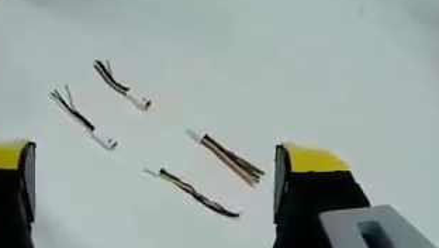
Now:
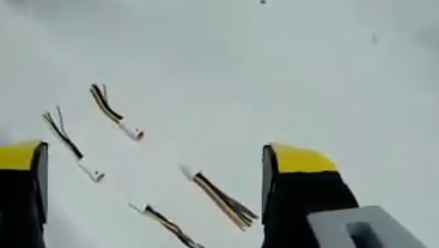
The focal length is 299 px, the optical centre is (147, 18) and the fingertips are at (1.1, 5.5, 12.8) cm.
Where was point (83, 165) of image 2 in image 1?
[96, 136]
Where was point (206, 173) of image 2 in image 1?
[212, 135]
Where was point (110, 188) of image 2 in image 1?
[124, 155]
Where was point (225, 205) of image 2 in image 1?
[234, 164]
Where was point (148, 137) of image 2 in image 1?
[154, 105]
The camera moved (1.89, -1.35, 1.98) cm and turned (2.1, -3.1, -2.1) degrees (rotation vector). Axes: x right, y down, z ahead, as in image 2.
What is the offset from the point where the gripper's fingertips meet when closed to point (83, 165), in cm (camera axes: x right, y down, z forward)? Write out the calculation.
In image 1: (96, 136)
Lens distortion: too large to triangulate
Depth: about 24.5 cm
Right of the camera: about -5.8 cm
Down from the camera: about 13.4 cm
From the fingertips = (right, down, depth) - fingertips = (-5.8, 13.4, 24.5) - (1.1, 5.5, 12.8) = (-6.9, 7.9, 11.7) cm
Between the fingers? no
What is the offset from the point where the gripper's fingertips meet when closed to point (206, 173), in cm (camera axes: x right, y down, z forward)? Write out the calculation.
In image 1: (212, 135)
Lens distortion: too large to triangulate
Depth: about 23.6 cm
Right of the camera: about 5.2 cm
Down from the camera: about 13.7 cm
From the fingertips = (right, down, depth) - fingertips = (5.2, 13.7, 23.6) - (1.1, 5.5, 12.8) = (4.1, 8.2, 10.8) cm
Between the fingers? no
